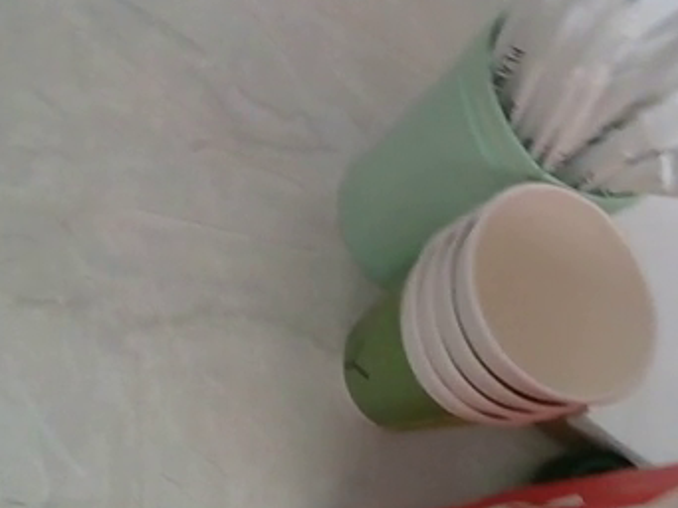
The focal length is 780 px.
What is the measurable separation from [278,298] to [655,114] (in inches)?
8.85

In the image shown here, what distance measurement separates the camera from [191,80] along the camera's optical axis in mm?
448

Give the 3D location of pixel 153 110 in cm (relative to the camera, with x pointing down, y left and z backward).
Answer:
(-8.1, 10.4, -43.2)

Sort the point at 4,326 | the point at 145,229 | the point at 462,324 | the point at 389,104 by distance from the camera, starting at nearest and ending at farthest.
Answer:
1. the point at 462,324
2. the point at 4,326
3. the point at 145,229
4. the point at 389,104

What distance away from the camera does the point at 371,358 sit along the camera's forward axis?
373mm

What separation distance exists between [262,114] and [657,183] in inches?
9.82

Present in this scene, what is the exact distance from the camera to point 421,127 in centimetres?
37.7

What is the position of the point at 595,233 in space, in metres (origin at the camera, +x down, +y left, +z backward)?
(-0.009, -0.108, -0.328)

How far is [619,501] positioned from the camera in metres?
0.248

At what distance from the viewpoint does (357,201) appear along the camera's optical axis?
17.21 inches

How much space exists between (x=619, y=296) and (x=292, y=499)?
18.4 cm

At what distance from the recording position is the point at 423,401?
344mm

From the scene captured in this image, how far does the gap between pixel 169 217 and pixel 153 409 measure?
3.96 inches

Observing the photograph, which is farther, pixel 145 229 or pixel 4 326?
pixel 145 229

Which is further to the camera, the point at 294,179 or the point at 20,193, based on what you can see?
the point at 294,179

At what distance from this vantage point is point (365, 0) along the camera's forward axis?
20.66 inches

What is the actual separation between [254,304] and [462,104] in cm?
15.6

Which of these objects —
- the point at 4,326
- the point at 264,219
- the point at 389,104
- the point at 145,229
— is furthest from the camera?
the point at 389,104

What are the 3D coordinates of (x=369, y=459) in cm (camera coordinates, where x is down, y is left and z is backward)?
(10.6, -1.6, -41.5)

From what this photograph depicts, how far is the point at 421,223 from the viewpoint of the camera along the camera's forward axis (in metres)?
0.391

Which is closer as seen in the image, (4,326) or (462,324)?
(462,324)

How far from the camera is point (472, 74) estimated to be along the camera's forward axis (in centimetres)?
33.7

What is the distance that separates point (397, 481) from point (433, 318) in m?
0.140
